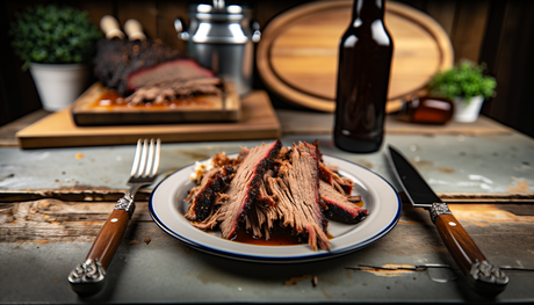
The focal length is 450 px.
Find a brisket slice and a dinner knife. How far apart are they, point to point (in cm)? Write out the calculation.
Brisket slice: pixel (301, 195), depth ≈ 48.6 cm
Dinner knife: pixel (448, 229), depth ≈ 45.2 cm
Difference in the image plane ≈ 14.8 cm
Depth difference = 48.6 - 45.2 = 3.4 cm
Total distance = √(difference in the image plane² + depth difference²) = √(14.8² + 3.4²) = 15.2 cm
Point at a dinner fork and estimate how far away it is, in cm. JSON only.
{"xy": [116, 222], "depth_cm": 45.6}
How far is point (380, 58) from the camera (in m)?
0.669
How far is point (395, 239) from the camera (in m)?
0.488
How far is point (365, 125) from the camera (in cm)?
71.8
